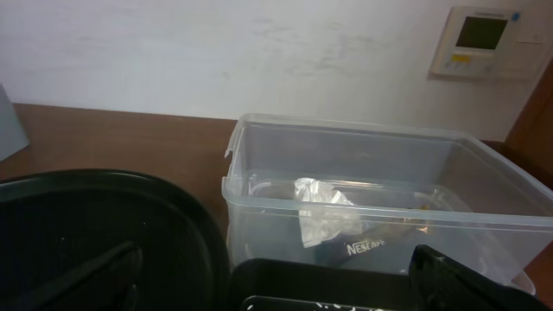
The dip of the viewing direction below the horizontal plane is 29°.
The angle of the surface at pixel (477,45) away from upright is 0°.
